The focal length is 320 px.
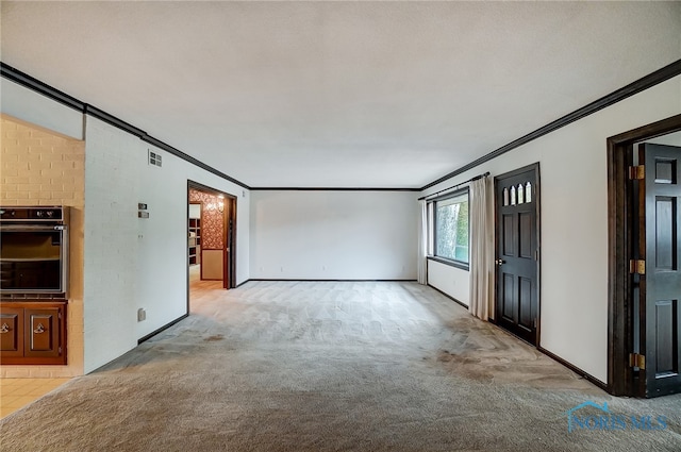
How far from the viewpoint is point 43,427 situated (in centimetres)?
225

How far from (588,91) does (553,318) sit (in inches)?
90.0

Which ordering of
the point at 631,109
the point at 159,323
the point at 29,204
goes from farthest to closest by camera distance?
the point at 159,323
the point at 29,204
the point at 631,109

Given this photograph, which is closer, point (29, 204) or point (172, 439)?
point (172, 439)

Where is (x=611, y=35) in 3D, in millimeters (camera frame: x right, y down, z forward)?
(1592, -1120, 1883)

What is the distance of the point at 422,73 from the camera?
2336mm

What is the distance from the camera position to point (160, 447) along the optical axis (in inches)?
80.1

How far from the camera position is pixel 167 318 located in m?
4.54

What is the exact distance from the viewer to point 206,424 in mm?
2271

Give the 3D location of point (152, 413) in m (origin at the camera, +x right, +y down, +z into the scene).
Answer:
(-1.42, 1.41, 2.42)

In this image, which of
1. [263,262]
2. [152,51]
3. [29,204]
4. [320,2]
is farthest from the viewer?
[263,262]

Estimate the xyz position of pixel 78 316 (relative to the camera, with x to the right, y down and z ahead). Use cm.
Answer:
(-246, 85, 301)

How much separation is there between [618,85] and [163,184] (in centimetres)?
503

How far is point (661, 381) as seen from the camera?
2.65 meters

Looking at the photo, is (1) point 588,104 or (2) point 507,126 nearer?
(1) point 588,104

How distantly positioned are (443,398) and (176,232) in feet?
13.7

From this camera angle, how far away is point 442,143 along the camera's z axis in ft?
13.8

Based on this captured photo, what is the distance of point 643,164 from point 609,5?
1580mm

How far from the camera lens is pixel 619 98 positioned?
2.62 metres

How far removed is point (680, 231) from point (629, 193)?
0.57 metres

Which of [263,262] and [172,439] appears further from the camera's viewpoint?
[263,262]

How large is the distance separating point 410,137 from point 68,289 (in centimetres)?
392

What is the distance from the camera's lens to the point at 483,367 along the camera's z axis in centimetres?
323
